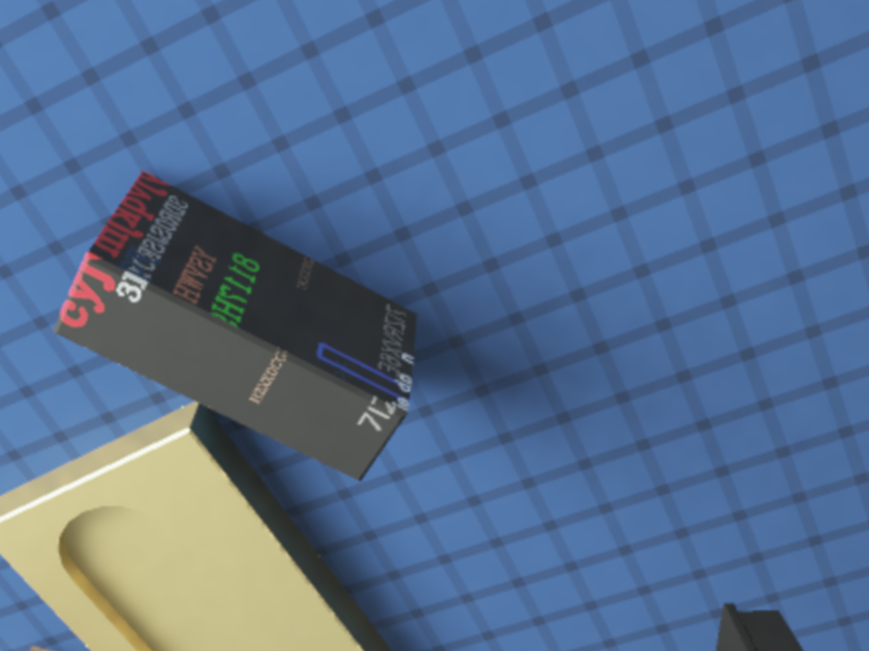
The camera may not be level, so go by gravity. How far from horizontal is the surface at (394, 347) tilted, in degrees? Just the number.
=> 90
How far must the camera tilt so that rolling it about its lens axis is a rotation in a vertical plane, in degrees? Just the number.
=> 61
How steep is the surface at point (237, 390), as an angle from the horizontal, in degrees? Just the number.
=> 0
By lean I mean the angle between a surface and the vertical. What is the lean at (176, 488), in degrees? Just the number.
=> 90
